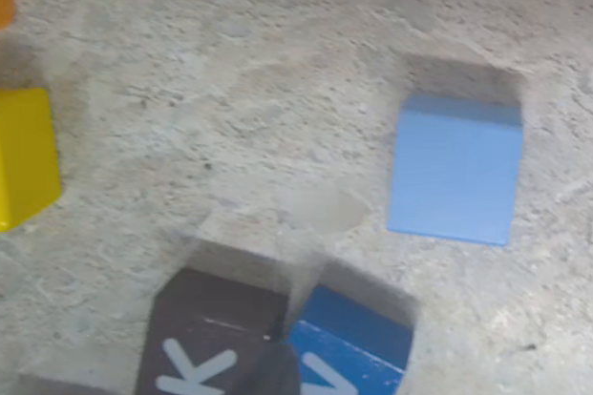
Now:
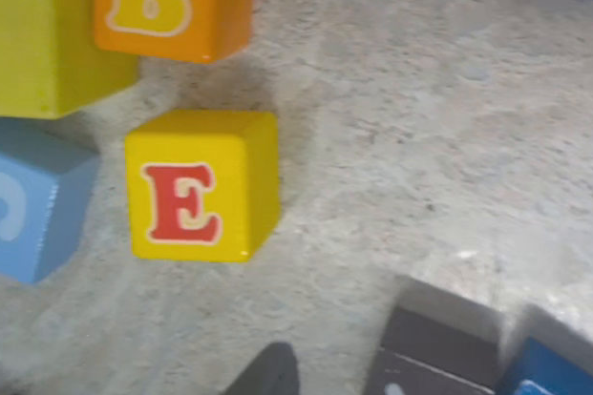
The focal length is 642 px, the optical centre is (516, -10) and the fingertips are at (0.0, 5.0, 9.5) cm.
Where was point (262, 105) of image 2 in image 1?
[33, 81]
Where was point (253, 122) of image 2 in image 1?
[13, 95]
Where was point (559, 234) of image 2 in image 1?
[334, 179]
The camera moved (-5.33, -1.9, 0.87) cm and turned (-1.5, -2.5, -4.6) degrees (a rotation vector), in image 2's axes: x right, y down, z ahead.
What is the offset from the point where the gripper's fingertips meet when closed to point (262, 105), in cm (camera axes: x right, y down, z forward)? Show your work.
In image 1: (33, 81)
Lens distortion: small
Corrected for the turn = (33, 81) rotated by (1.5, 2.5, 4.6) degrees = (72, 25)
Shift in x = 72 − 262 = -190 px
Pixels from centre = 72 − 516 = -444 px
Depth = (focal length × move right − pixels from centre × move ahead) ÷ shift = (642 × (-5.33) − (-444) × 0.87) ÷ (-190) = (-3421.86 − (-386.28)) ÷ (-190) = -3035.58 ÷ (-190) = 16.0 cm
Right of the camera ≈ -6.3 cm
Down from the camera ≈ 2.6 cm
From the fingertips = (right, down, depth) − fingertips = (-6.3, 2.6, 16.0) − (0.0, 5.0, 9.5) = (-6.3, -2.4, 6.5) cm
Is that point where the fingertips would close? no
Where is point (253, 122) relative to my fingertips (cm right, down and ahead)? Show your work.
In image 1: (13, 95)
Lens distortion: small
Corrected for the turn = (13, 95) rotated by (1.5, 2.5, 4.6) degrees = (52, 37)
Shift in x = 52 − 253 = -201 px
Pixels from centre = 52 − 516 = -464 px
Depth = (focal length × move right − pixels from centre × move ahead) ÷ shift = (642 × (-5.33) − (-464) × 0.87) ÷ (-201) = (-3421.86 − (-403.68)) ÷ (-201) = -3018.18 ÷ (-201) = 15.0 cm
Right of the camera ≈ -6.1 cm
Down from the camera ≈ 2.9 cm
From the fingertips = (right, down, depth) − fingertips = (-6.1, 2.9, 15.0) − (0.0, 5.0, 9.5) = (-6.1, -2.1, 5.5) cm
Is that point where the fingertips would close? no
